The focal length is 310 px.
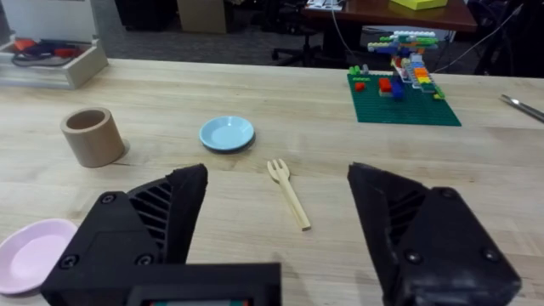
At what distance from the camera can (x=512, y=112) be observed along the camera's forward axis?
0.518 meters

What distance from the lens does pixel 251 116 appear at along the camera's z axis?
503 mm

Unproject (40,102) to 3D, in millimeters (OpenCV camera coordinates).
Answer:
(-402, -79, 530)

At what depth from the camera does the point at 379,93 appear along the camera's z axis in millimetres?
551

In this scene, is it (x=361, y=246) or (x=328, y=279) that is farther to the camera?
(x=361, y=246)

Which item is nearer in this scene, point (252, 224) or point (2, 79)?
point (252, 224)

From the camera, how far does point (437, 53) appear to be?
268.3 centimetres

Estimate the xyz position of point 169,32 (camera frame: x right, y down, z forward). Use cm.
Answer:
(-108.3, -118.3, 317.0)

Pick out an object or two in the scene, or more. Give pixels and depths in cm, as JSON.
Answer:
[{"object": "pink plate", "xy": [32, 252], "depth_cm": 30.9}, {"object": "pale wooden fork", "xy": [289, 193], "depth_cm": 37.2}, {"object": "brown cylindrical container", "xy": [92, 135], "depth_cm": 38.1}, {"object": "light-blue plate", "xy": [226, 133], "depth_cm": 46.0}]

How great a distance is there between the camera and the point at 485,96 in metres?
0.559

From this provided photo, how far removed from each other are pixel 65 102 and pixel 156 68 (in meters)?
0.177

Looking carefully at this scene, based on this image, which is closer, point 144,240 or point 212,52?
point 144,240

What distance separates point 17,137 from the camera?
1.501 ft

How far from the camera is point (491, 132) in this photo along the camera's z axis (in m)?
0.476

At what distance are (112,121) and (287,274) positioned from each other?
29.5cm

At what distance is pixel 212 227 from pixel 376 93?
37.6 centimetres

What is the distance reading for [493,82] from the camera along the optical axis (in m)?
0.599

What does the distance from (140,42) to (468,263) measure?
10.977ft
